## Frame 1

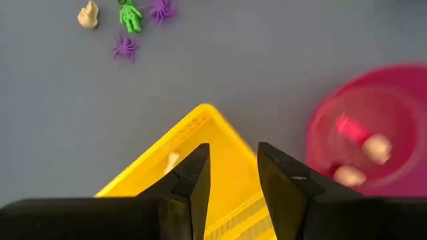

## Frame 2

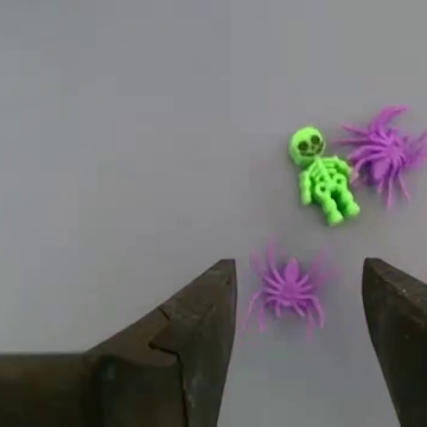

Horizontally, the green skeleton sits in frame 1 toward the left.
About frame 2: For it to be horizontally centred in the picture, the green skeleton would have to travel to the left.
